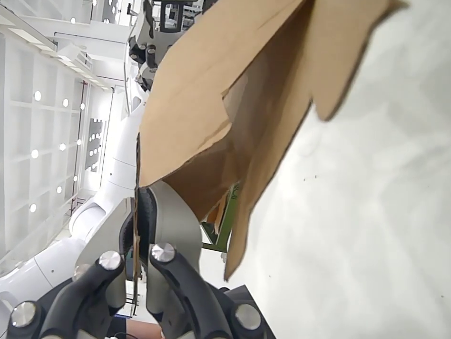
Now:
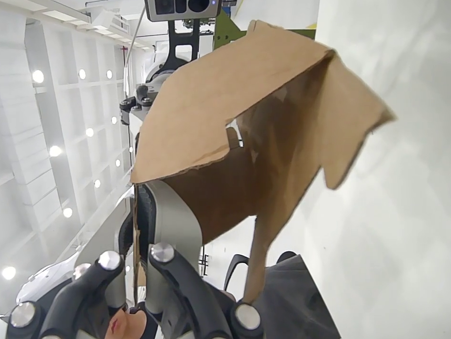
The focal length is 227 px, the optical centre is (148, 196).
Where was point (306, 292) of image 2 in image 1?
hidden
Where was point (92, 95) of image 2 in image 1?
[44, 117]
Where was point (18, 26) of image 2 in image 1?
out of view
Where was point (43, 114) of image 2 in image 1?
out of view
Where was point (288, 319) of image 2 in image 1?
out of view
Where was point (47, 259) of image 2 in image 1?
out of view
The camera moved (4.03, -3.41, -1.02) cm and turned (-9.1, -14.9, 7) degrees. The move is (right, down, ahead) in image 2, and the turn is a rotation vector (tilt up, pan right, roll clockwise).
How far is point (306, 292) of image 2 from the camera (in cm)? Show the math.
In image 1: hidden, so can't triangulate
Depth ≈ 45.8 cm
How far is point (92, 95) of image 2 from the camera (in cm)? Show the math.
In image 1: (44, 117)
Lens distortion: small
With the camera's turn undone = (44, 117) rotated by (9.1, 14.9, -7) degrees = (94, 93)
Disparity in x = 94 - 92 = 2 px, too small to triangulate
Depth ≈ 578.2 cm
